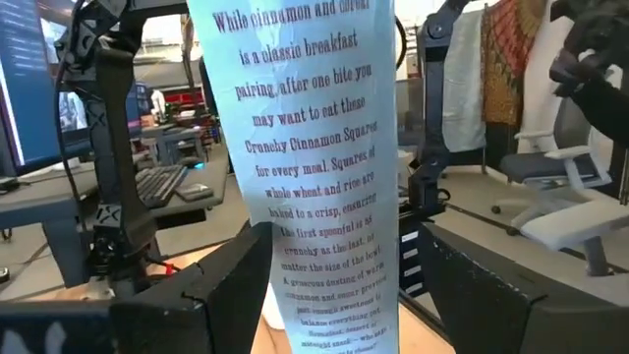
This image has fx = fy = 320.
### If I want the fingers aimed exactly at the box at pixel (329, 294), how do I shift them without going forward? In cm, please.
left by 0.5, down by 2.8

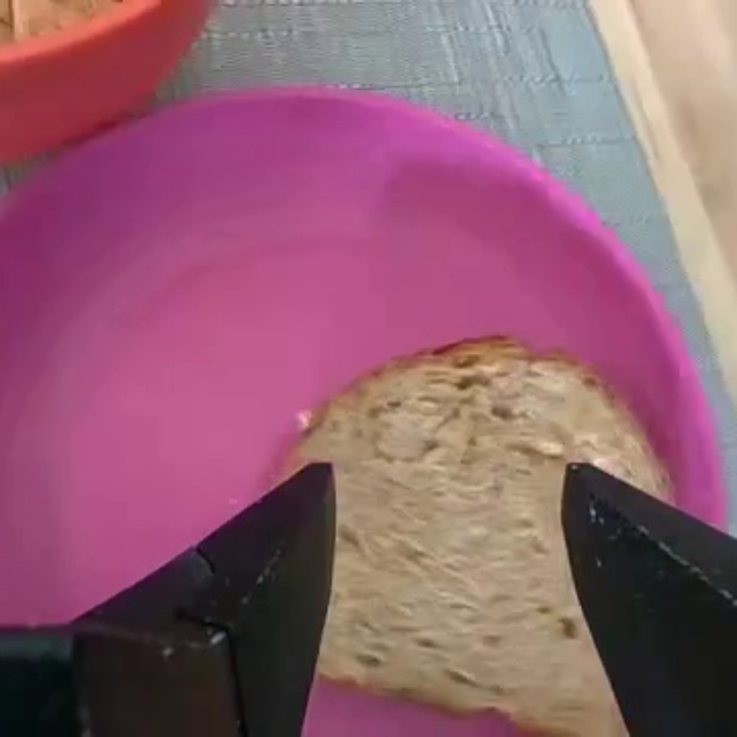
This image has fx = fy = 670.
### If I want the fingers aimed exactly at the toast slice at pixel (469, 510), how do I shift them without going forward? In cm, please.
right by 0.8, down by 2.7

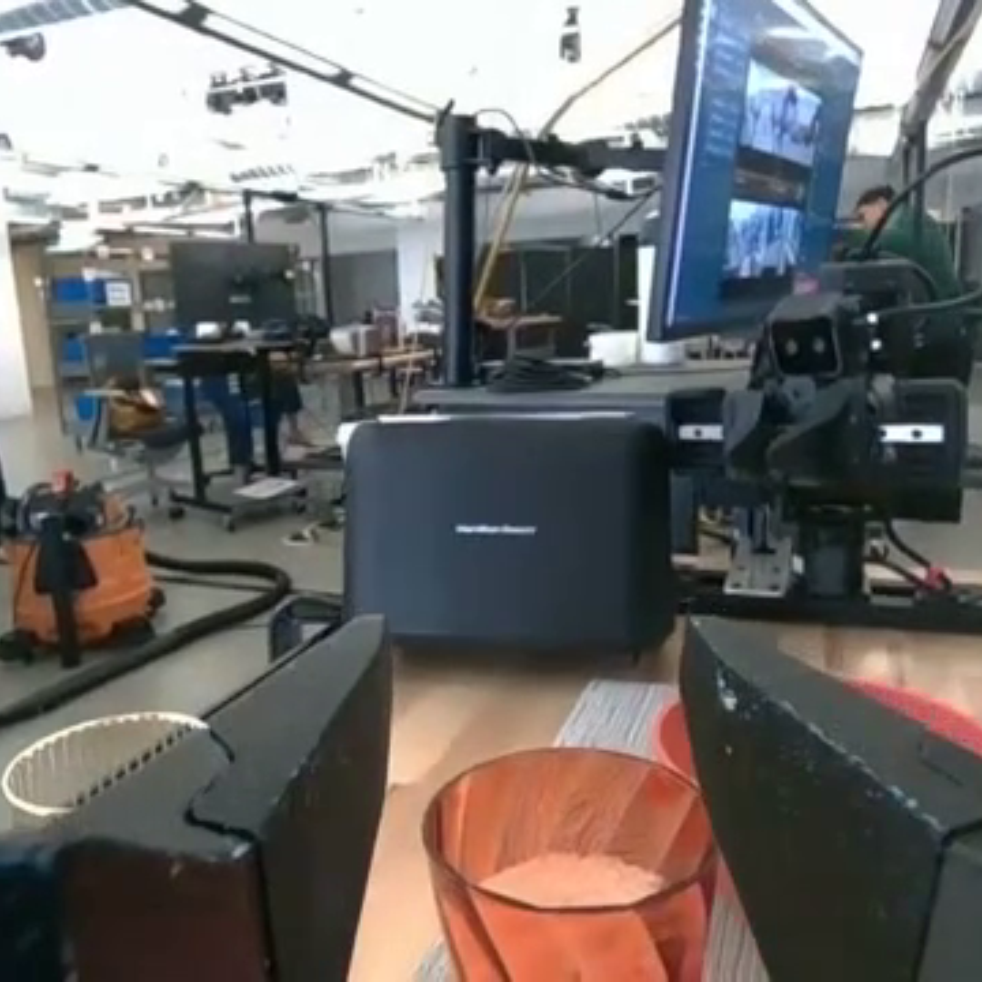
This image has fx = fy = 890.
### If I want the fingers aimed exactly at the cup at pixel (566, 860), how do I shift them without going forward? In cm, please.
right by 2.7, down by 16.7

